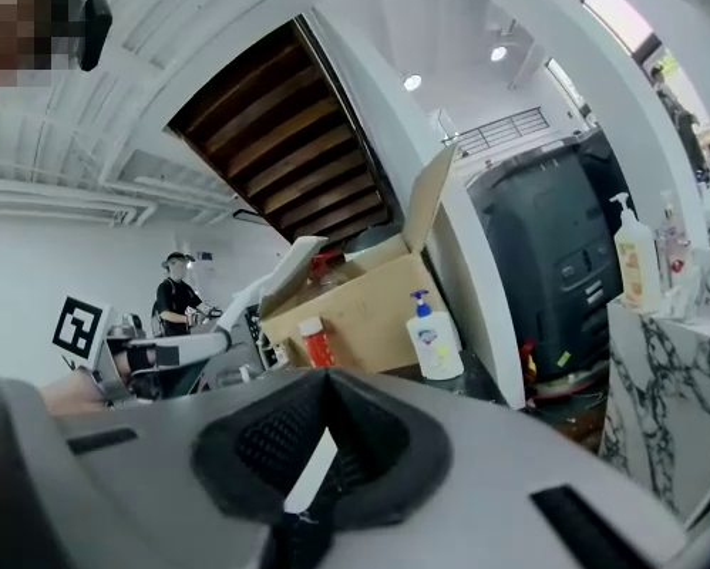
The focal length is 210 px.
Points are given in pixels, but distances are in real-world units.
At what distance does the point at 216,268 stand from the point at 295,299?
255.5 cm

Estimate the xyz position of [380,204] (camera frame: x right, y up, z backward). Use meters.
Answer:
(0.301, 0.892, -2.299)

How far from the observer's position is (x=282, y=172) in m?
1.734

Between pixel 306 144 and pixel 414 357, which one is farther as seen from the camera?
pixel 306 144

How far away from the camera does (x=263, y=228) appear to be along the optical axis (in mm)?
3768

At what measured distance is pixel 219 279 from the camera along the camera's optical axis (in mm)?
2774

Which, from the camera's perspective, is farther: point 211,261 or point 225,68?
point 211,261

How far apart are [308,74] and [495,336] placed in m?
1.937

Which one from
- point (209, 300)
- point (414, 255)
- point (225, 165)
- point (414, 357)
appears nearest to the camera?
point (414, 255)

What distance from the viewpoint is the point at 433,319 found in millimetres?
439

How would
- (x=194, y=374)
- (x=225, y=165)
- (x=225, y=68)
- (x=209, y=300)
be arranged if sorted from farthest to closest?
(x=209, y=300) → (x=225, y=165) → (x=225, y=68) → (x=194, y=374)

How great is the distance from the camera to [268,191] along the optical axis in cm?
191.6

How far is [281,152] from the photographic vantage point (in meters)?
1.625

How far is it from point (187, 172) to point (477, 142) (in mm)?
6183

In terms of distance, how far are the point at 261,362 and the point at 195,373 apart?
0.862m

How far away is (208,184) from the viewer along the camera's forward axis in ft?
7.056

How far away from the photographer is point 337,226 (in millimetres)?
2555

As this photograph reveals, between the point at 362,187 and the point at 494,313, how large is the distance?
1.795 meters

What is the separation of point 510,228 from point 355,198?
1.776 m

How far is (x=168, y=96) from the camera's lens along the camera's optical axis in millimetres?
758

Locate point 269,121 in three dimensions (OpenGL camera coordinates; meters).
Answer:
(-0.666, 1.320, -1.352)

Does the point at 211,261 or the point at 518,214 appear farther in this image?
the point at 211,261

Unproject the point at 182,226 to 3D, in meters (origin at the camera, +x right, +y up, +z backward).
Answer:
(-2.376, 0.758, -2.330)
